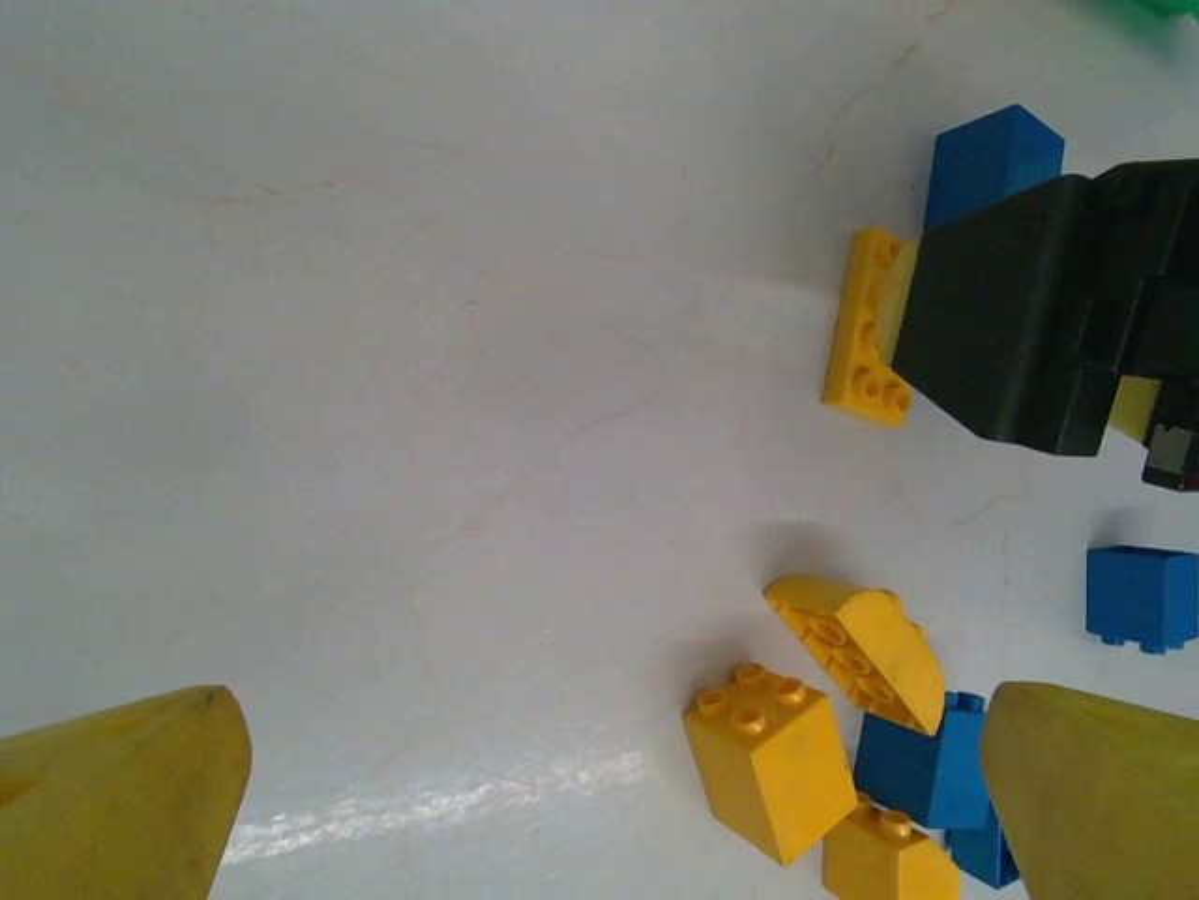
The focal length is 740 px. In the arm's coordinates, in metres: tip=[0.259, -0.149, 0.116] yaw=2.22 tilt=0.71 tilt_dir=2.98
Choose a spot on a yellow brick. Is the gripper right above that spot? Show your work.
Yellow brick: at (881, 857)
Where the gripper would land: (395, 600)
Gap right in the image ≈ 0.147 m
Gap up in the image ≈ -0.095 m
Image right, in the arm's axes = (cos(yaw), sin(yaw)) = (cos(2.22), sin(2.22)) = (-0.605, 0.797)
Image up, in the arm's axes = (-sin(yaw), cos(yaw)) = (-0.797, -0.605)
Move = gap right × image right + gap up × image up = 0.147 × (-0.605, 0.797) + (-0.095) × (-0.797, -0.605) = (-0.013, 0.175) m
Goal = tip + move = (0.259, -0.149) + (-0.013, 0.175) = (0.246, 0.026) m
Length of the move = √((-0.013)² + 0.175²) = 0.175 m
Lined up (within 0.02 m)? 0.175 ≥ 0.02, so no
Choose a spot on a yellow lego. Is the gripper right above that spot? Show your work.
Yellow lego: at (763, 739)
Where the gripper would land: (395, 600)
Gap right in the image ≈ 0.091 m
Gap up in the image ≈ -0.044 m
Image right, in the arm's axes = (cos(yaw), sin(yaw)) = (cos(2.22), sin(2.22)) = (-0.605, 0.797)
Image up, in the arm's axes = (-sin(yaw), cos(yaw)) = (-0.797, -0.605)
Move = gap right × image right + gap up × image up = 0.091 × (-0.605, 0.797) + (-0.044) × (-0.797, -0.605) = (-0.020, 0.099) m
Goal = tip + move = (0.259, -0.149) + (-0.020, 0.099) = (0.239, -0.050) m
Length of the move = √((-0.020)² + 0.099²) = 0.101 m
Lined up (within 0.02 m)? 0.101 ≥ 0.02, so no
